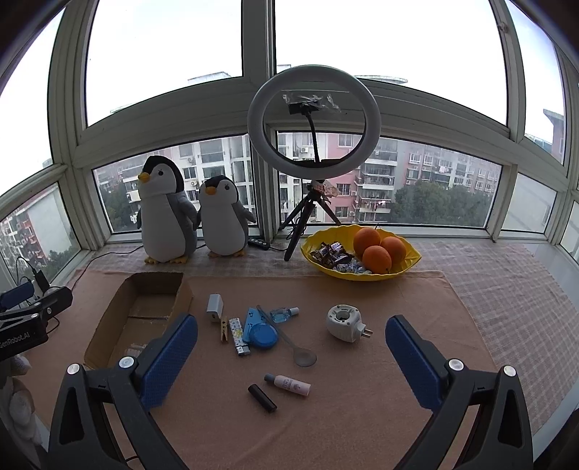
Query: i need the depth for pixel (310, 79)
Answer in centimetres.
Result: 28.8 cm
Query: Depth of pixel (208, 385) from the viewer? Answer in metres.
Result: 0.299 m
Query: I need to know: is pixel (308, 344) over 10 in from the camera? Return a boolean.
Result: true
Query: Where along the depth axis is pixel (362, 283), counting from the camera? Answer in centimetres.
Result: 49.5 cm
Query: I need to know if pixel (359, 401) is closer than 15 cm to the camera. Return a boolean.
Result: false
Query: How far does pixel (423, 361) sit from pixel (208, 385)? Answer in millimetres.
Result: 344 mm
